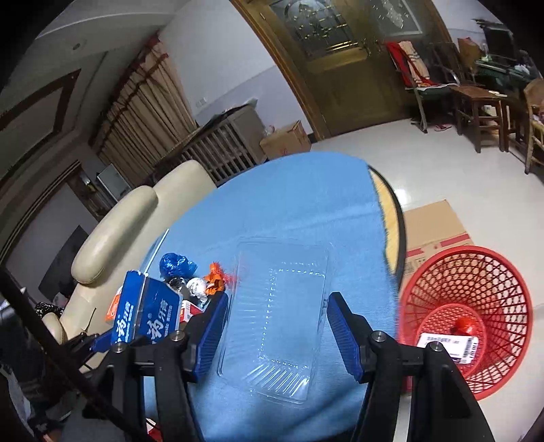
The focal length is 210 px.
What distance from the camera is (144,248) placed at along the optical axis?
77.1 centimetres

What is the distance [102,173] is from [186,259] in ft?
15.128

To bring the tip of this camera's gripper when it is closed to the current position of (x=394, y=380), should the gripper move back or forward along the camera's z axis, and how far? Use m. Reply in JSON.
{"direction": "back", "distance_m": 0.081}

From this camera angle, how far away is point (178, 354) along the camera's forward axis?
63mm

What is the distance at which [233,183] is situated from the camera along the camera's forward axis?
0.811 metres

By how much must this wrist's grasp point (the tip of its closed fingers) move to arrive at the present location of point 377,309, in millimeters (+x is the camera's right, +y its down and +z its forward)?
(122, 49, 89)

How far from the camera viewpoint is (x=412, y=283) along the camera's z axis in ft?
0.852

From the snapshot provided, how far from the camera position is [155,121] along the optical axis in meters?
2.612

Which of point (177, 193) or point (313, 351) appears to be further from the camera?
point (177, 193)

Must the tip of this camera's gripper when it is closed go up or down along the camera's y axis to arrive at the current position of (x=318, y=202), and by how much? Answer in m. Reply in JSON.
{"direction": "up", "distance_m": 0.113}

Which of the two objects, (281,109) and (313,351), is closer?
(313,351)

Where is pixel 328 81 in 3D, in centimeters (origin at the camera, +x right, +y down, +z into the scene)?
(62.7, -183.6, 188.1)

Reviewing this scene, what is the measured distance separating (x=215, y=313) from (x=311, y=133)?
274.3cm

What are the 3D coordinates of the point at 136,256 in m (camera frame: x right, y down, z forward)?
(-0.587, 0.080, 0.734)

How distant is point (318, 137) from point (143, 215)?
7.616ft

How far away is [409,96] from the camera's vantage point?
5.435 ft

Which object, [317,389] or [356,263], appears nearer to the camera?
[317,389]

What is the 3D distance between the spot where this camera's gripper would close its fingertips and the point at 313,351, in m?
0.145

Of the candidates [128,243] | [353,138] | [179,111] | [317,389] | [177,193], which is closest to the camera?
[317,389]

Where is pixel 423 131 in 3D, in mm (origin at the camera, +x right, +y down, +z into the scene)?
(1507, -1087, 1506)

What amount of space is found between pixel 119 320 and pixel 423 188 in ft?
5.071

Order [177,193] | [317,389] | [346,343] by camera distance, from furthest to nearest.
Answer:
[177,193] → [317,389] → [346,343]

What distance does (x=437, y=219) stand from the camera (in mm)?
430

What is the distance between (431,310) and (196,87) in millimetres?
3215

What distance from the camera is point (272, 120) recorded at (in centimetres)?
238.7

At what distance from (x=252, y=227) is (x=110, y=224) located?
61.6 centimetres

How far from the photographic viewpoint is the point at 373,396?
0.145 ft
